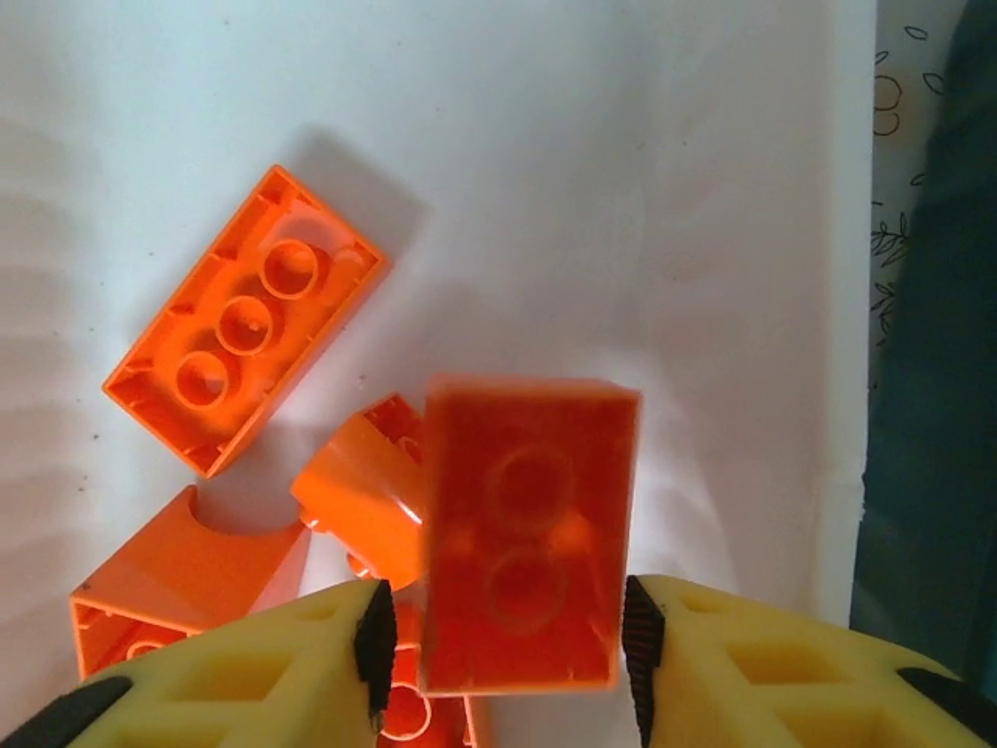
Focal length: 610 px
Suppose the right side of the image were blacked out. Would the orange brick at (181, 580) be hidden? no
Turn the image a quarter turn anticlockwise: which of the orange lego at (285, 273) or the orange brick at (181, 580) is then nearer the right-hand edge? the orange brick
